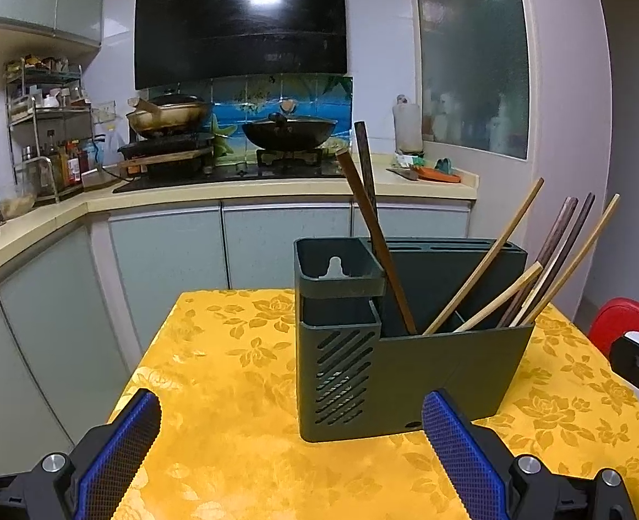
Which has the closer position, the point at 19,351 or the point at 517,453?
the point at 517,453

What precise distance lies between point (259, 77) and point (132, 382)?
1.31m

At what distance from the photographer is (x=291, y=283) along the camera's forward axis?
1.02 metres

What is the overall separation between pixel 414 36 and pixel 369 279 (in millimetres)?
1510

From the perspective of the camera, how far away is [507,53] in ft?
2.23

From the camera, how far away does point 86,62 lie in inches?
43.29

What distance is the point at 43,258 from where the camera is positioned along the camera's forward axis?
65.1 centimetres

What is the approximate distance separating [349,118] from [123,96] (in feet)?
3.31

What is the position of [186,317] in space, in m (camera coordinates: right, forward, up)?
(-0.193, 0.461, -0.080)

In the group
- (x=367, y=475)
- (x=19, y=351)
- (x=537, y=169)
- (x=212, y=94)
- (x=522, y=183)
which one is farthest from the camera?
(x=212, y=94)

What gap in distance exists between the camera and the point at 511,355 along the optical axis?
25.9cm

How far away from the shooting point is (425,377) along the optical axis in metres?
0.25

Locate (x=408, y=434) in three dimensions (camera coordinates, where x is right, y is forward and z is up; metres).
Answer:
(0.086, 0.279, -0.159)

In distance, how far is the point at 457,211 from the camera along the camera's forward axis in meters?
0.98

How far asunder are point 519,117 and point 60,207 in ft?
4.26

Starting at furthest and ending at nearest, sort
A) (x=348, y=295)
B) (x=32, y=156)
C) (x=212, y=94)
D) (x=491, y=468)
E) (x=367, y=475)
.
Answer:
(x=212, y=94), (x=32, y=156), (x=367, y=475), (x=348, y=295), (x=491, y=468)

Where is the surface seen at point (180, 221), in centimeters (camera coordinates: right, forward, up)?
(-39.4, 91.2, 11.7)

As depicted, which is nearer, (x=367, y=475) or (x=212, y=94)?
(x=367, y=475)

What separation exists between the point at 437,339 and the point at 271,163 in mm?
1057

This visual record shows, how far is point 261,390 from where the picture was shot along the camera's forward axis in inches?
13.13

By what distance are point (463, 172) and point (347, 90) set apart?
63.6 cm

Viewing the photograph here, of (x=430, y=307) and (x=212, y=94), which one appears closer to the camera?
(x=430, y=307)

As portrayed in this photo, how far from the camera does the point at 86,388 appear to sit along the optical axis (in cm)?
79.3
